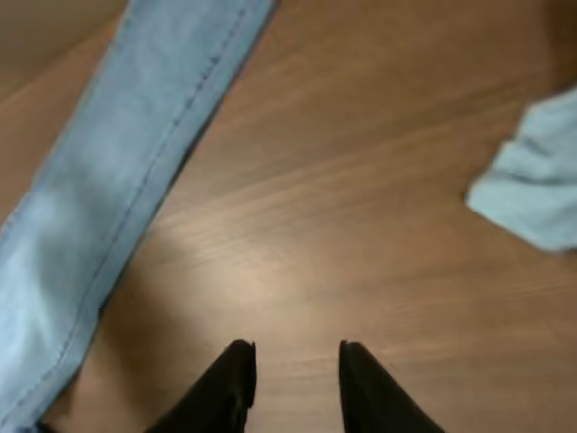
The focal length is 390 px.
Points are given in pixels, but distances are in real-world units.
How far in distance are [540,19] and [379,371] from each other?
26.2 centimetres

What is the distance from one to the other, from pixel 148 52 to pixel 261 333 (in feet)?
0.948

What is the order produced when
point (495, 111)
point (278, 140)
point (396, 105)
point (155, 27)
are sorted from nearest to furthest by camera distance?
point (495, 111), point (396, 105), point (278, 140), point (155, 27)

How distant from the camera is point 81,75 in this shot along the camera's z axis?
17.35 inches

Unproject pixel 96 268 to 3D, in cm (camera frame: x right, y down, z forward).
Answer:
(-19.8, 5.4, 40.7)

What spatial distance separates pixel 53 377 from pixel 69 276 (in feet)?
0.370

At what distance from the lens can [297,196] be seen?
0.307m

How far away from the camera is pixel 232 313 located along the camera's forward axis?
0.328 m

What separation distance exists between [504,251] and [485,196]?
0.119 ft

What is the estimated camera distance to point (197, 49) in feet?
1.171

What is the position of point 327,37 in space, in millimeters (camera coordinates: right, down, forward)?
(31, -139, 302)

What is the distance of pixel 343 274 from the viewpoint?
0.937ft

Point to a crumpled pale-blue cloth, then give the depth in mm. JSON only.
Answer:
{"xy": [571, 194], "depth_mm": 217}

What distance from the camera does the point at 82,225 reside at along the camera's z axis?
1.383 feet

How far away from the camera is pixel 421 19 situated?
0.270 meters

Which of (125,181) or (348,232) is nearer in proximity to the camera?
(348,232)

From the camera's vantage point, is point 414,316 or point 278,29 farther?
point 278,29

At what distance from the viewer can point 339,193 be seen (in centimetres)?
29.1
